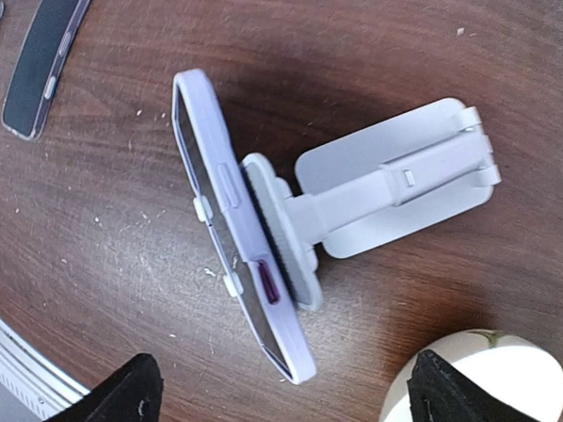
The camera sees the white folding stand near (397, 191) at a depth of 5.5 inches.
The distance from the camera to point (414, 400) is 3.5 inches.
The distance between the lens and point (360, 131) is 7.0 inches.
